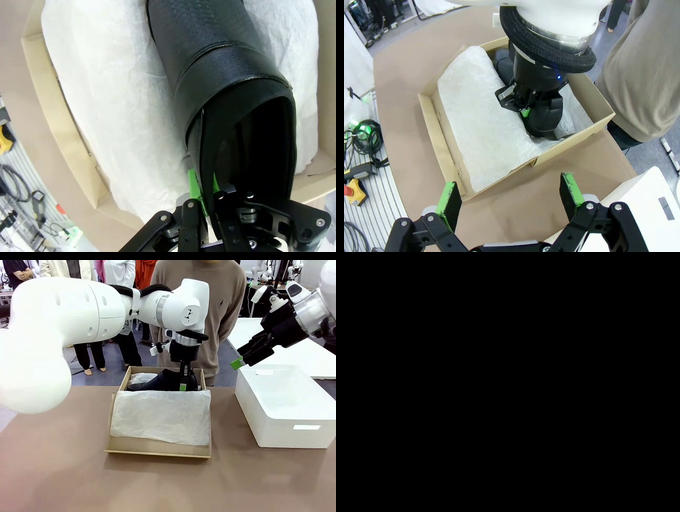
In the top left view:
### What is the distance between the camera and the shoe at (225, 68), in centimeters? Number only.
9.2

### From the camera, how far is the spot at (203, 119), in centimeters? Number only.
9.3

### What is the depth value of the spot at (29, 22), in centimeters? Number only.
21.2

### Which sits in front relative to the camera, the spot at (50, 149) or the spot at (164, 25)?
spot at (164, 25)

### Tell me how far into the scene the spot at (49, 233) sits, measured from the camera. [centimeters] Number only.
61.9

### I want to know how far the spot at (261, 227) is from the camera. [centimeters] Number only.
9.2

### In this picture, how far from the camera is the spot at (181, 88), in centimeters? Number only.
11.1

